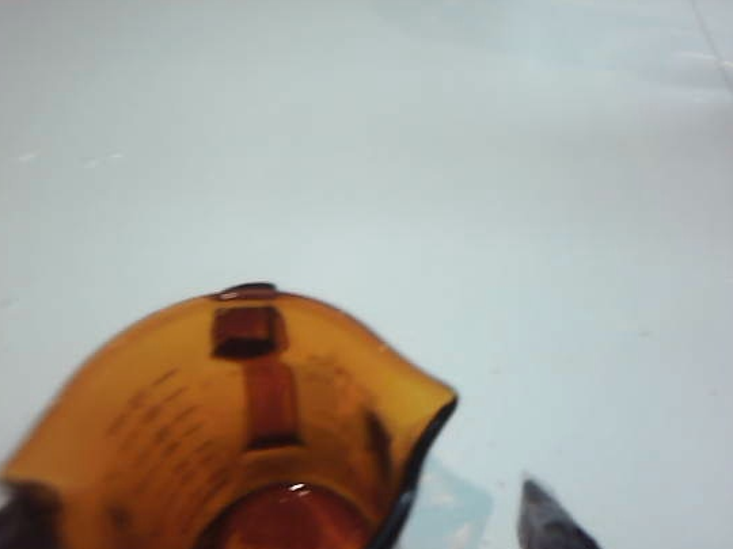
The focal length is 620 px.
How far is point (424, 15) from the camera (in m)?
0.347
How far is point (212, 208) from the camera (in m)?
0.234
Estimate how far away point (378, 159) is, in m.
0.249
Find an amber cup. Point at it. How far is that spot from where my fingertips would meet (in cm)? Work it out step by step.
Where the fingertips would meet: at (284, 492), depth ≈ 9.6 cm
Amber cup: at (269, 471), depth ≈ 13.4 cm
Ahead = object depth - fingertip depth = 13.4 - 9.6 = 3.8 cm
Right of the fingertips ≈ -0.7 cm
Down from the fingertips ≈ 1.0 cm
Distance = sqrt(ahead^2 + right^2 + down^2) = sqrt(3.8^2 + (-0.7)^2 + 1.0^2) = 4.0 cm
